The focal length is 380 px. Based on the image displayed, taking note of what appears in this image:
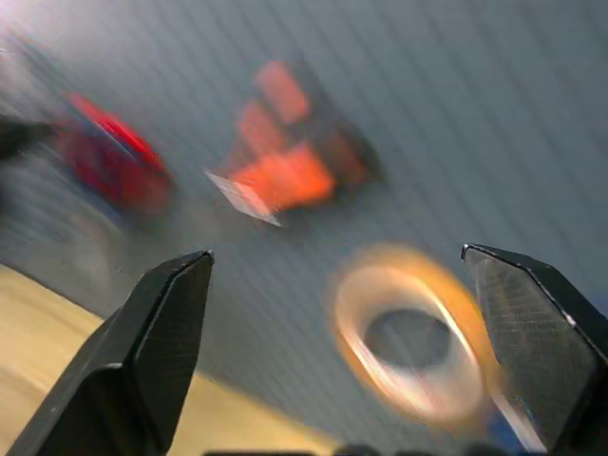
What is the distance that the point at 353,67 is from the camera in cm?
19.8

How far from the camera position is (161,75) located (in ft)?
0.87

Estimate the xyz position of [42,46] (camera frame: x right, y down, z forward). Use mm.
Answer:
(-215, -152, 310)

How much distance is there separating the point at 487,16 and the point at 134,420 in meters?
0.19

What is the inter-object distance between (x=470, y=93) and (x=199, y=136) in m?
0.18

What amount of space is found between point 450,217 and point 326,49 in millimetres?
113

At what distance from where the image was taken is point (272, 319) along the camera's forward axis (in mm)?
304

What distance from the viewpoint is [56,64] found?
1.018ft

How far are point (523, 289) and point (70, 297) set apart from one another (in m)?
0.52

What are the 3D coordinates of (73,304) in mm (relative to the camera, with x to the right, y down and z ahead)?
(-287, 98, 473)

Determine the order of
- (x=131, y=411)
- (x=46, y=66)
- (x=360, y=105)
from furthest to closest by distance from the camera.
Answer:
(x=46, y=66) > (x=360, y=105) > (x=131, y=411)

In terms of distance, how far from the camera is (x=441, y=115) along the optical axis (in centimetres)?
18.6

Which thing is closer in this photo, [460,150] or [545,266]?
[545,266]

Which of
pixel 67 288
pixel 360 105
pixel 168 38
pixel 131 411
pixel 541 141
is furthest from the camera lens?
pixel 67 288

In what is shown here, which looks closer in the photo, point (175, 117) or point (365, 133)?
point (365, 133)

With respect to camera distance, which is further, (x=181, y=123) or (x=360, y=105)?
(x=181, y=123)

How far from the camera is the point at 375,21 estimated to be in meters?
0.18

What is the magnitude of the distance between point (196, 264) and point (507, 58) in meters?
0.16

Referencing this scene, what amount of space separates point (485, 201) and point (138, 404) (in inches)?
7.26

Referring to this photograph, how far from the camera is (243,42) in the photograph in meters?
0.23

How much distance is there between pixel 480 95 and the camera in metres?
0.17

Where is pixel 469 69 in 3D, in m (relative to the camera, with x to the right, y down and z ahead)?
(0.080, -0.074, 0.173)

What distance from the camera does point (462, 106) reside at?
0.593 ft
